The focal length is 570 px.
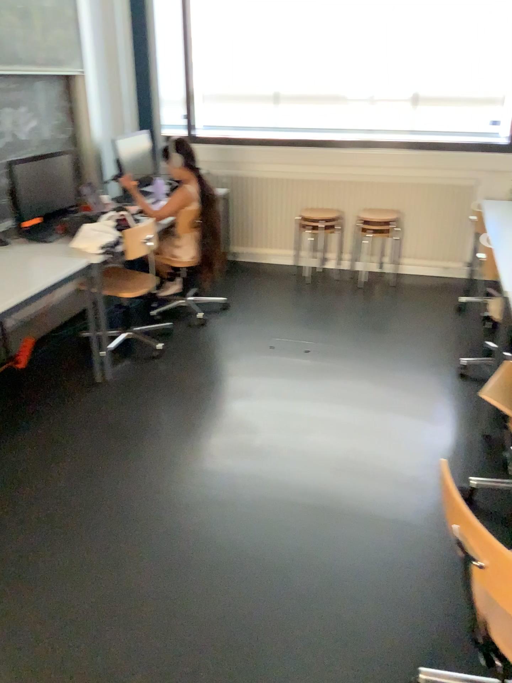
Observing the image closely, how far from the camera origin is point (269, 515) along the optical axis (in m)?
2.27

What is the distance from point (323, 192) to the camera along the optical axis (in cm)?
498

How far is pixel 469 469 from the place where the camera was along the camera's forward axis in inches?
97.6

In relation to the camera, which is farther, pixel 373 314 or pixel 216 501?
pixel 373 314

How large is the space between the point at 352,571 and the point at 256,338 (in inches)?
79.4

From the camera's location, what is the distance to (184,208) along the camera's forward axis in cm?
373

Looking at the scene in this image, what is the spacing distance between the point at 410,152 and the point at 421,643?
12.9 feet

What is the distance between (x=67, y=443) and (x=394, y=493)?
60.3 inches

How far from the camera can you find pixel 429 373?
11.0 feet

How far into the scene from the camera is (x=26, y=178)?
3.31 m

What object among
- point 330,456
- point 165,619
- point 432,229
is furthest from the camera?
point 432,229

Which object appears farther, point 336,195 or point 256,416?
point 336,195

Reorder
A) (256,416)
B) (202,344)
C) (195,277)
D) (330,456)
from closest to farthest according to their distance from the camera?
(330,456) < (256,416) < (202,344) < (195,277)

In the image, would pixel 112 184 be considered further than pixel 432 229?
No

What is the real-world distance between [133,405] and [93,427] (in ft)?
0.85

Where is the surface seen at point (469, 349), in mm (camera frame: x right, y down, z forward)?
(1380, 100, 3648)

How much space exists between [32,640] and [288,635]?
79 cm

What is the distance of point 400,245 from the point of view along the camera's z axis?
15.7 ft

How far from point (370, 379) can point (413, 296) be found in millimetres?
1479

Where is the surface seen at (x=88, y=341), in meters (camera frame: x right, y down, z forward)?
(-1.05, 0.05, 3.57)

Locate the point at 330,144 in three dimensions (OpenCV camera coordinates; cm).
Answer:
(66, -165, 492)

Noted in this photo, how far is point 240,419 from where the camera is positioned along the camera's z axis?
9.57 ft

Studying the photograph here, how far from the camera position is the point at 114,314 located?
3.57m
